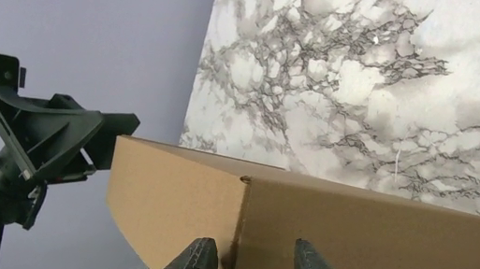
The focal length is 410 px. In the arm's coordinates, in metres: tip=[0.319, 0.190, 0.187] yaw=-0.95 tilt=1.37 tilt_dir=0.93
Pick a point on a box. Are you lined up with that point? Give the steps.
Box: pixel (419, 252)
Where the gripper would land, going straight down: (275, 248)
Offset right in the picture ≈ 0.001 m
Offset up in the picture ≈ 0.007 m
Picture right, in the arm's axes = (cos(yaw), sin(yaw)) = (cos(-0.95), sin(-0.95)) = (0.582, -0.813)
Picture up, in the arm's axes = (-sin(yaw), cos(yaw)) = (0.813, 0.582)
Move = offset right · picture right + offset up · picture up = 0.001 · (0.582, -0.813) + 0.007 · (0.813, 0.582) = (0.006, 0.003) m
New position = tip + move = (0.319, 0.190) + (0.006, 0.003) = (0.325, 0.193) m
Length of the move = √(0.006² + 0.003²) = 0.007 m
Lined up (within 0.02 m)? 0.007 < 0.02, so yes
